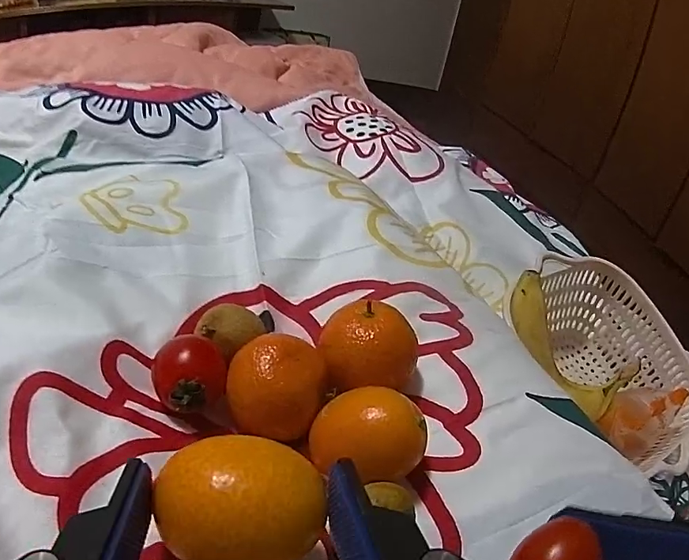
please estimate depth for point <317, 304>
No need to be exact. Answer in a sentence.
From the lens, point <317, 304> is about 233 millimetres away.
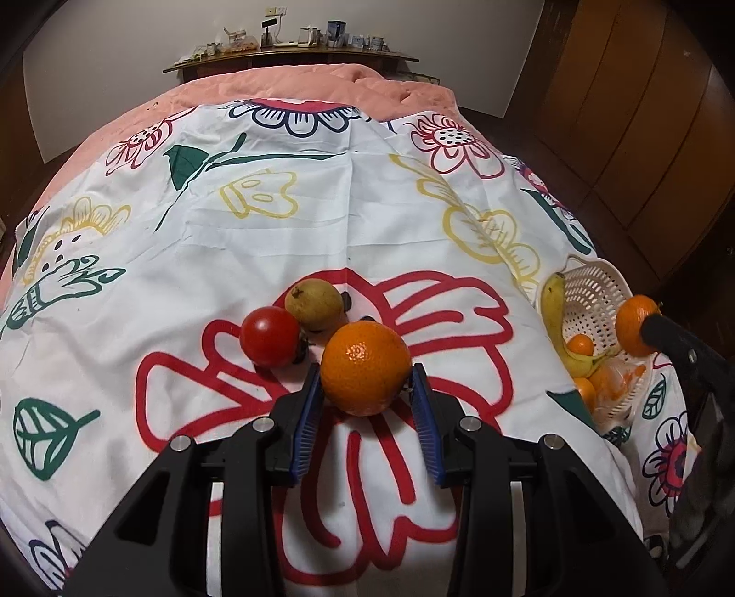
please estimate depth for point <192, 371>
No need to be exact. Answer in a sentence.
From the lens, point <192, 371> is about 113 millimetres away.
